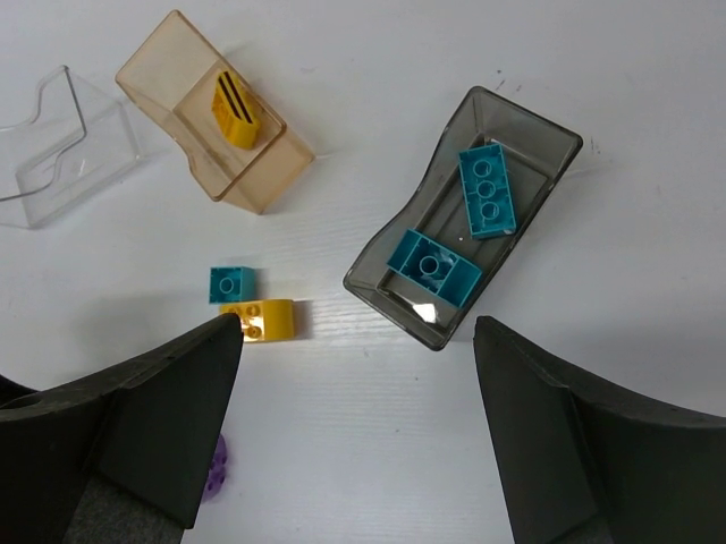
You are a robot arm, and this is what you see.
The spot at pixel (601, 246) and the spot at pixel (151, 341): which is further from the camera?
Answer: the spot at pixel (151, 341)
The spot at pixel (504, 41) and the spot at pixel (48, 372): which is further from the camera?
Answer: the spot at pixel (48, 372)
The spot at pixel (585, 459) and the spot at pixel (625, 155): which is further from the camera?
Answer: the spot at pixel (625, 155)
